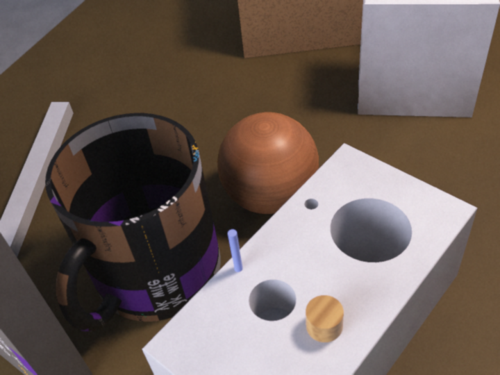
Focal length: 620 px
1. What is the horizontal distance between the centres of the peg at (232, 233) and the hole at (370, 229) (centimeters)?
7.3
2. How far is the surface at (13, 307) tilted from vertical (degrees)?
0
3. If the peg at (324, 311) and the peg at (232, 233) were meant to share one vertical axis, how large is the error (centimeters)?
5.3
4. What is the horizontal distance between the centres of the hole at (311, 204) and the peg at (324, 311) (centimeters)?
7.4
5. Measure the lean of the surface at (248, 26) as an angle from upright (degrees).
0
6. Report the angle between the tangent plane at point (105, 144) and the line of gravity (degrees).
0
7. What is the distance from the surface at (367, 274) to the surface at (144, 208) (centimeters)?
17.2
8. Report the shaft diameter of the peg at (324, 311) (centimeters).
1.7
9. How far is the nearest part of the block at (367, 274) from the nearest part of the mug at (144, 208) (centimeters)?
2.9
